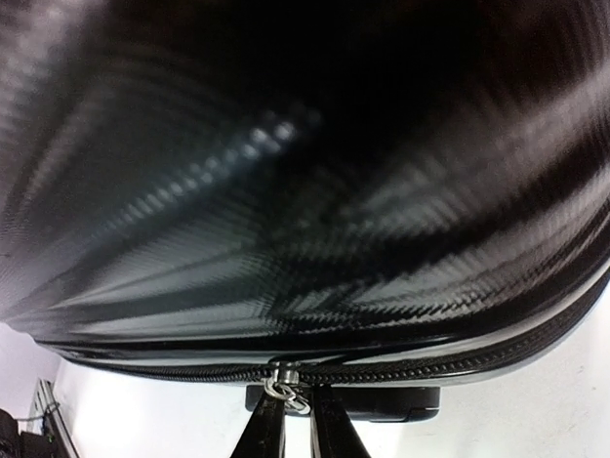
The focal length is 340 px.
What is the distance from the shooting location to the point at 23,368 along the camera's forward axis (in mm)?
472

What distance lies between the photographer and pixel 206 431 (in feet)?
0.782

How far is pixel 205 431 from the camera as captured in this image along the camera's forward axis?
239 millimetres

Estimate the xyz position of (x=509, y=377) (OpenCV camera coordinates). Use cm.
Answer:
(10.6, 7.6, 14.0)

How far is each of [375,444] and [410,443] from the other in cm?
2.2

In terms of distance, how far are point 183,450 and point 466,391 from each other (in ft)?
0.797

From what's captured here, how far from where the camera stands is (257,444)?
0.063m

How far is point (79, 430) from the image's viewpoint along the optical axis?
0.372 meters

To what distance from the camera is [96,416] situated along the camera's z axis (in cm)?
35.5

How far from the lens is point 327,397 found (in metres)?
0.083

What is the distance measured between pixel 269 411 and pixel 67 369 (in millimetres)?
645

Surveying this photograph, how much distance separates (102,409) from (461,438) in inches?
17.15

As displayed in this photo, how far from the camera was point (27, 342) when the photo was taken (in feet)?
1.583

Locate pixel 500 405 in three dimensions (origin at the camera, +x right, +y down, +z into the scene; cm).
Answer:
(10.1, 9.0, 13.6)

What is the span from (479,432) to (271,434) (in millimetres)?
132

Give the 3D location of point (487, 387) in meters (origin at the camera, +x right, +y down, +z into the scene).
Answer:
(0.096, 0.082, 0.145)

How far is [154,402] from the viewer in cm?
29.3
